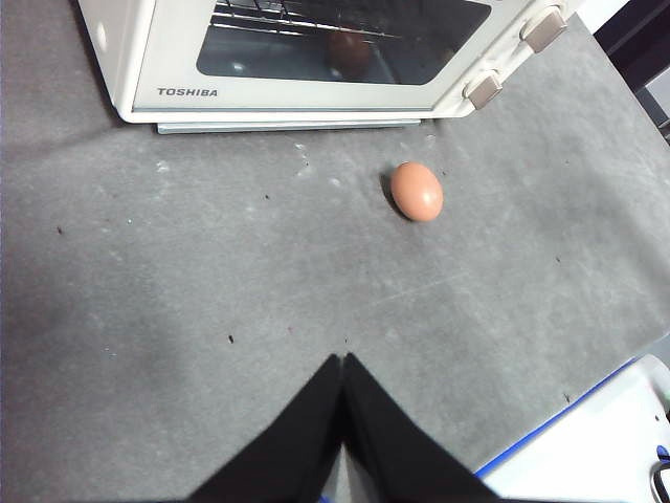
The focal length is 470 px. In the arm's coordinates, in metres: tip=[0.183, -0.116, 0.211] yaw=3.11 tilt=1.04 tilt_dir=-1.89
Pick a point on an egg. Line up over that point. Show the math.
Egg: pixel (417, 194)
Going straight down, the gripper lands at: (192, 487)
Error right in the image ~ 0.152 m
Error up in the image ~ 0.249 m
Image right, in the arm's axes = (cos(yaw), sin(yaw)) = (cos(3.11), sin(3.11)) = (-1.000, 0.032)
Image up, in the arm's axes = (-sin(yaw), cos(yaw)) = (-0.032, -1.000)
Move = error right * image right + error up * image up = 0.152 * (-1.000, 0.032) + 0.249 * (-0.032, -1.000) = (-0.160, -0.244) m
Goal = tip + move = (0.183, -0.116) + (-0.160, -0.244) = (0.023, -0.360) m
Distance to move = sqrt((-0.160)**2 + (-0.244)**2) = 0.292 m
Lined up before the move (within 0.02 m)? 0.292 >= 0.02, so no
